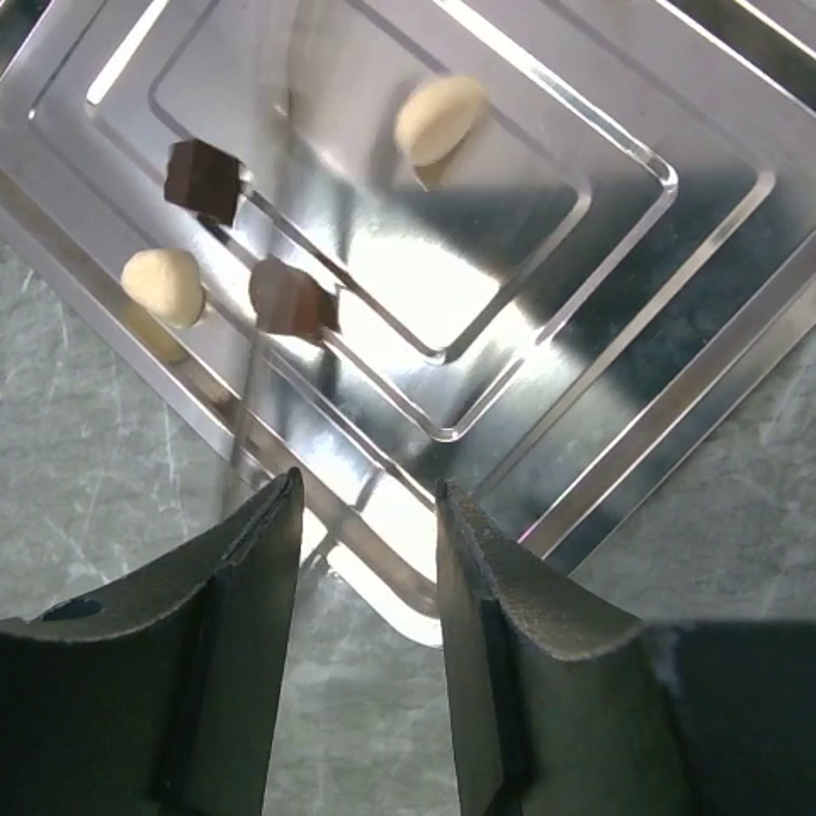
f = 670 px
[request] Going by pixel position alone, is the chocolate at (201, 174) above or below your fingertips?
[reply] Above
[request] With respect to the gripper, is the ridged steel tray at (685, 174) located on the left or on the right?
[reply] Right
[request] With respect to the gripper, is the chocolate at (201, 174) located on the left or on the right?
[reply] Left
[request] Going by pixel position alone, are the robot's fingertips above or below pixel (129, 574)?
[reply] Above
